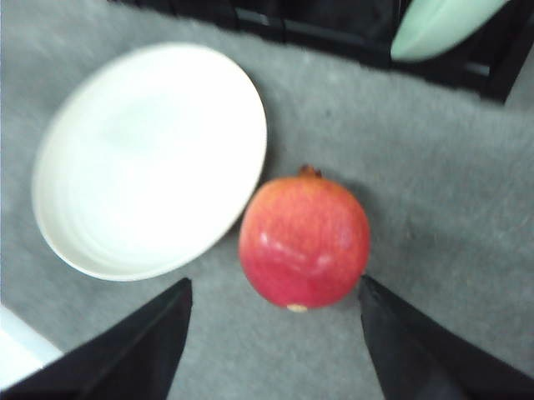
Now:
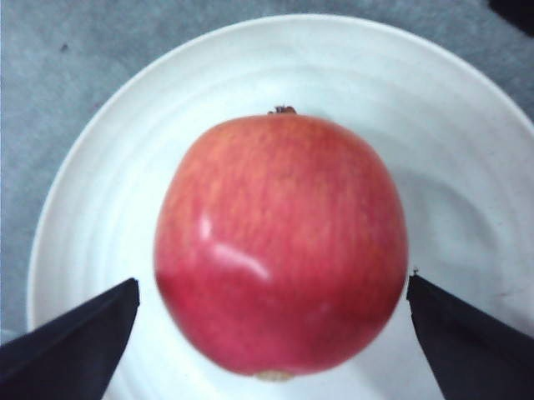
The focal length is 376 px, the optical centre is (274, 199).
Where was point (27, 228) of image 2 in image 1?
[30, 200]
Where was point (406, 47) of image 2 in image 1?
[178, 47]
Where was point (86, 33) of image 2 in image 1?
[40, 100]
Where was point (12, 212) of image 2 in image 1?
[19, 196]
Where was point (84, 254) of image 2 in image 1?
[61, 189]
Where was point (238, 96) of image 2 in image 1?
[119, 96]
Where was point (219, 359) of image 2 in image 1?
moved
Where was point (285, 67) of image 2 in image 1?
[136, 75]
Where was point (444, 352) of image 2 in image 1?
on the gripper
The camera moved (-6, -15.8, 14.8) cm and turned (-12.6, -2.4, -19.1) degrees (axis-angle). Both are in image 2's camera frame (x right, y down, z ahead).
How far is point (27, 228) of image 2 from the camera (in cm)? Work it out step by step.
Match in image 1: (30, 200)
Lens distortion: small
Corrected for the turn = (30, 200) rotated by (12.6, 2.4, 19.1) degrees = (68, 38)
Parallax in y = 38 - 228 = -190 px
Pixels from centre = 38 - 199 = -161 px
Depth = (focal length × move down - pixels from centre × move ahead) / parallax = (376 × (-15.8) - (-161) × 14.8) / (-190) = (-5940.8 - (-2382.8)) / (-190) = -3558 / (-190) = 18.7 cm
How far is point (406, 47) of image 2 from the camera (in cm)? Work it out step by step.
Match in image 1: (178, 47)
Lens distortion: small
Corrected for the turn = (178, 47) rotated by (12.6, 2.4, 19.1) degrees = (259, -82)
Parallax in x = 259 - 406 = -147 px
Pixels from centre = 259 - 274 = -15 px
Depth = (focal length × move right - pixels from centre × move ahead) / parallax = (376 × (-6) - (-15) × 14.8) / (-147) = (-2256 - (-222)) / (-147) = -2034 / (-147) = 13.8 cm
